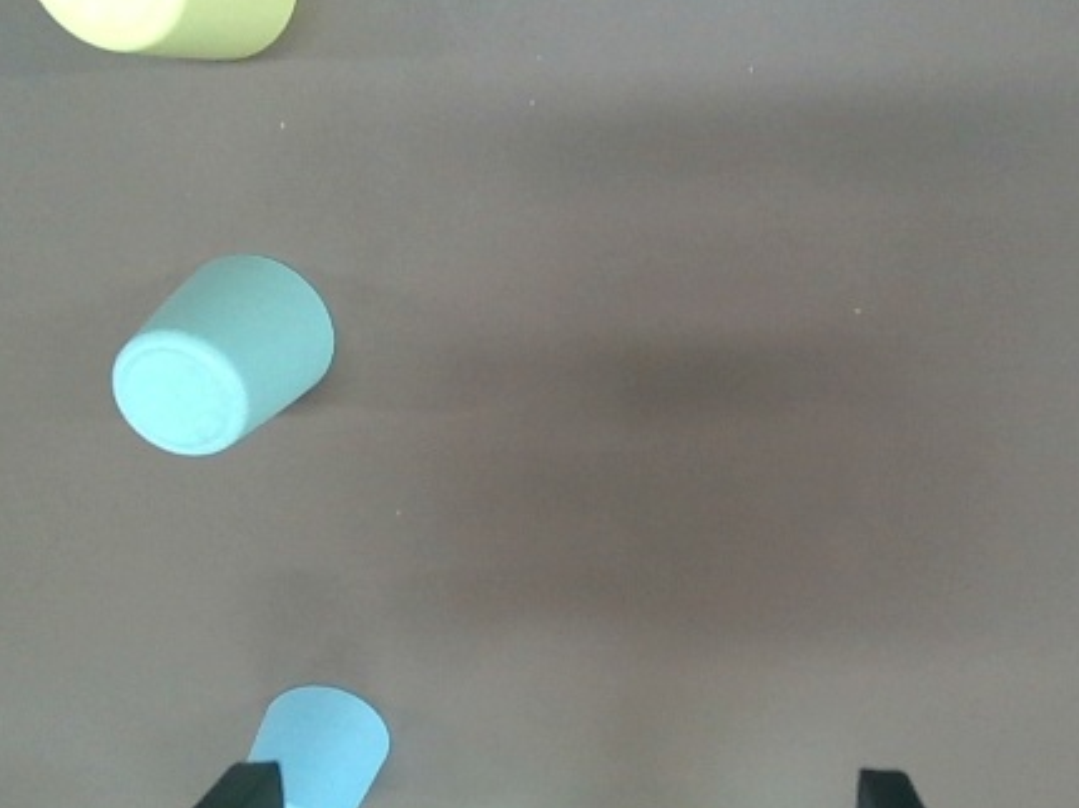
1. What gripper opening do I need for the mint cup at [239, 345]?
0.063 m
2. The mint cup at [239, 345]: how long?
0.101 m
